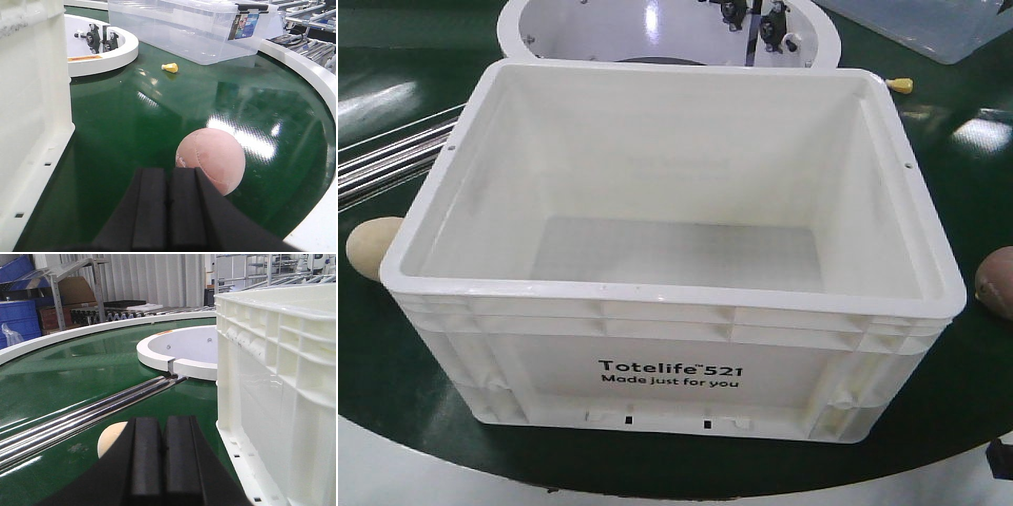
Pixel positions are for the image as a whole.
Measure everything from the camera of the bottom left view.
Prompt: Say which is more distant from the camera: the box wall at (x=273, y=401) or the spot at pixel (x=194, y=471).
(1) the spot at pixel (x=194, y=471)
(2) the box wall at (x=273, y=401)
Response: 2

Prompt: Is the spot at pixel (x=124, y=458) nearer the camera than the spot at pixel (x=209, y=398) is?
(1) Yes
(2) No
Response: 1

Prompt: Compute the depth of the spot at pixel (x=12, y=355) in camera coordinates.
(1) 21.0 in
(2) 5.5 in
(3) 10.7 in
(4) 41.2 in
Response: 4

